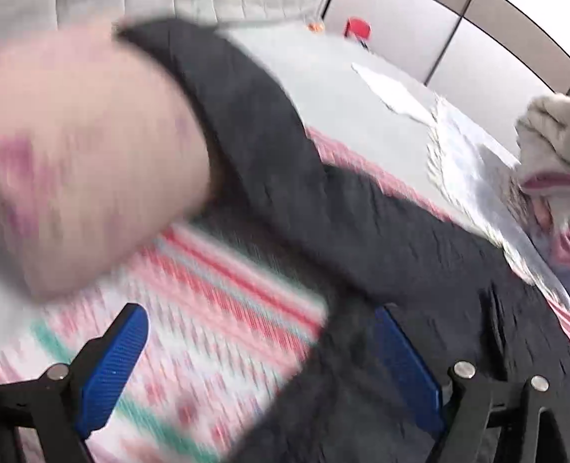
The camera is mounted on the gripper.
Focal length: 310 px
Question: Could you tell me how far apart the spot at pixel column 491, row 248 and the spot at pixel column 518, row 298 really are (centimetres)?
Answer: Best guess: 9.9 centimetres.

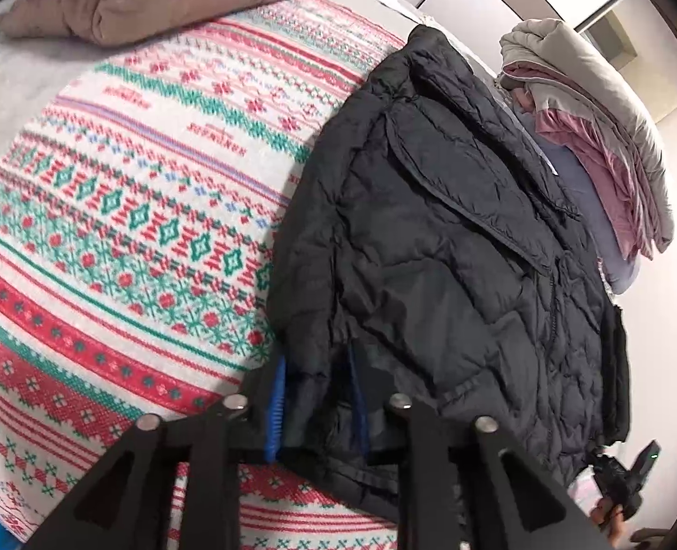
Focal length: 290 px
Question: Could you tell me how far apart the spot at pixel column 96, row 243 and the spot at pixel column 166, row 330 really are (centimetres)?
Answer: Best guess: 5.0 centimetres.

